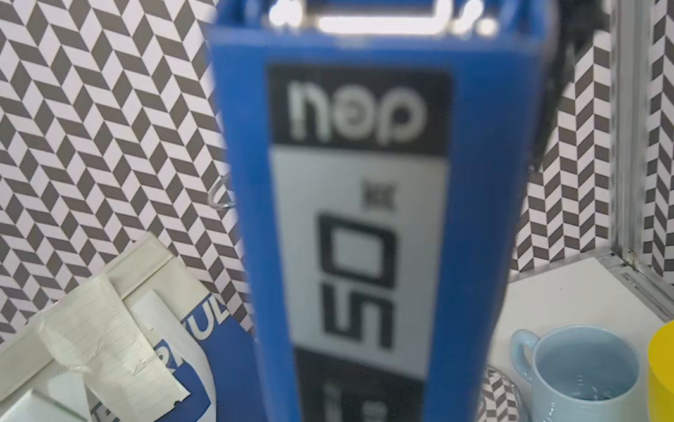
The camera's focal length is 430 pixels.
<question>Distance, point (48, 405) to point (117, 388)?
[1] 15.6 centimeters [2] 10.8 centimeters [3] 7.6 centimeters [4] 22.4 centimeters</question>
<answer>[4]</answer>
<question>Need to know the nearer one: point (99, 204) or point (48, 405).
[1] point (48, 405) [2] point (99, 204)</question>
<answer>[1]</answer>
<question>Which object lies further away from the lens, point (158, 339) or point (570, 171)?
[1] point (158, 339) [2] point (570, 171)</question>
<answer>[2]</answer>
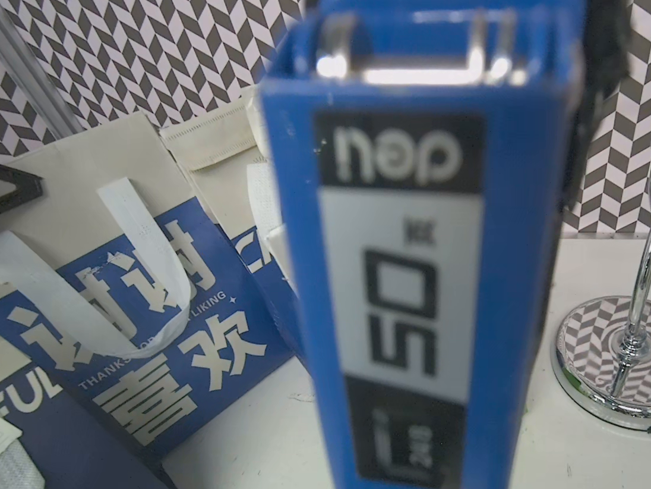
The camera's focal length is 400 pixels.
<question>Distance, point (71, 9) to point (125, 420)?
[1] 54.2 centimeters [2] 78.5 centimeters [3] 113.6 centimeters</question>
<answer>[1]</answer>
<question>Need to know the nearer one: point (59, 45) or point (125, 420).
[1] point (59, 45) [2] point (125, 420)</question>
<answer>[2]</answer>
<question>Which object lies further away from the lens, point (141, 4) or point (198, 159)?
[1] point (141, 4) [2] point (198, 159)</question>
<answer>[1]</answer>
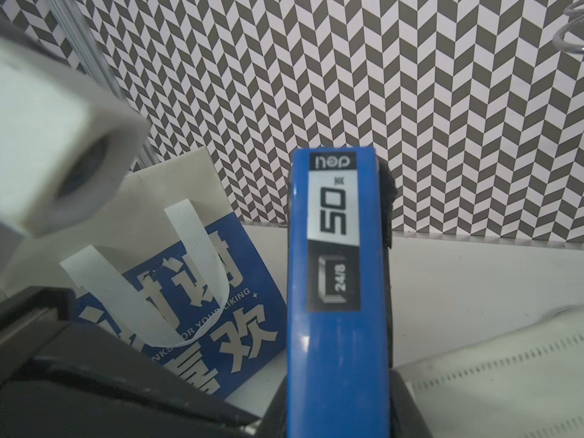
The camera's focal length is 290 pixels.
<question>Distance, point (395, 22) to point (503, 155)?
[1] 23.7 centimeters [2] 34.1 centimeters</question>
<answer>[1]</answer>
<question>Need to know the nearer one: point (289, 437) or point (534, 223).
[1] point (534, 223) [2] point (289, 437)</question>
<answer>[2]</answer>
<question>Which object lies further away from the lens, point (395, 22) or point (171, 30)?
[1] point (171, 30) [2] point (395, 22)</question>
<answer>[1]</answer>
